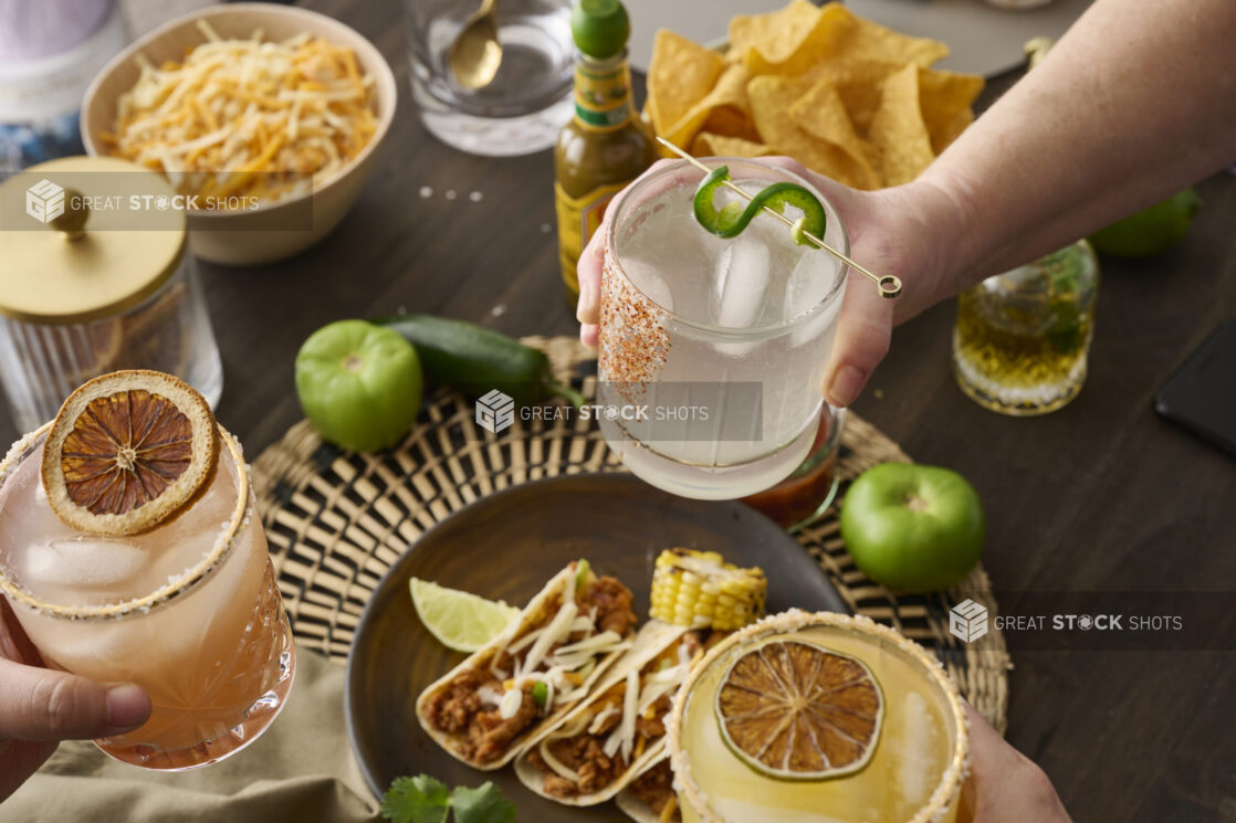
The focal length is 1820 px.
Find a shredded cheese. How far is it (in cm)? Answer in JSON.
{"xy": [249, 115], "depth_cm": 92.5}
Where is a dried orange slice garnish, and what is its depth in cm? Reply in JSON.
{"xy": [128, 452], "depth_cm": 57.2}
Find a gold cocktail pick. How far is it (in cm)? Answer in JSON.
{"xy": [881, 283], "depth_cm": 62.1}
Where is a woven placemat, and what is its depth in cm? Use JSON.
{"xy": [469, 461], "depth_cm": 87.1}
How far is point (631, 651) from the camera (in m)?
0.779
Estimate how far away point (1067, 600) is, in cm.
81.8
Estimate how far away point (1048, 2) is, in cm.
105.6
